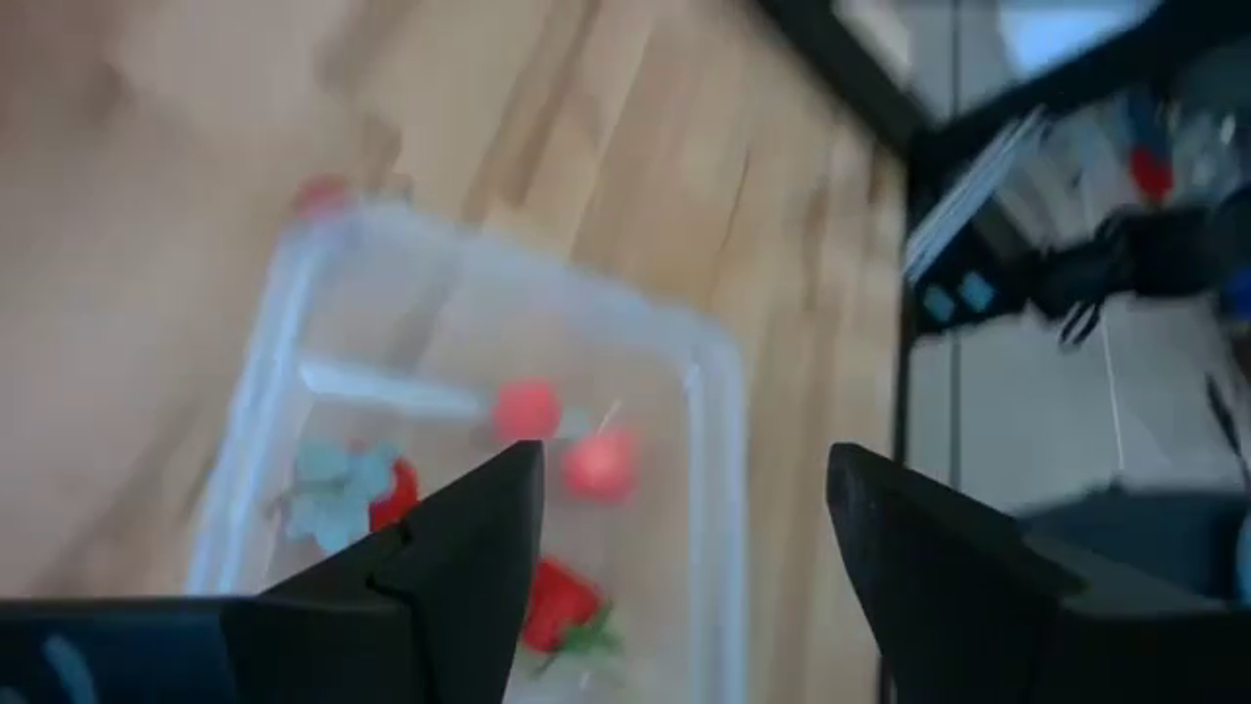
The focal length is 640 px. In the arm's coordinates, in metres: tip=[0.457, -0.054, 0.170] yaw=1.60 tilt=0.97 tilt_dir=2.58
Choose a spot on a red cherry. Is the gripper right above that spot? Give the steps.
Red cherry: pixel (528, 403)
Spot straight below the gripper: (381, 549)
Error right in the image ~ 0.047 m
Error up in the image ~ 0.060 m
Image right, in the arm's axes = (cos(yaw), sin(yaw)) = (cos(1.60), sin(1.60)) = (-0.029, 1.000)
Image up, in the arm's axes = (-sin(yaw), cos(yaw)) = (-1.000, -0.029)
Move = error right * image right + error up * image up = 0.047 * (-0.029, 1.000) + 0.060 * (-1.000, -0.029) = (-0.061, 0.045) m
Target = tip + move = (0.457, -0.054) + (-0.061, 0.045) = (0.396, -0.009) m
Length of the move = sqrt((-0.061)**2 + 0.045**2) = 0.076 m
Lined up (within 0.02 m)? 0.076 >= 0.02, so no
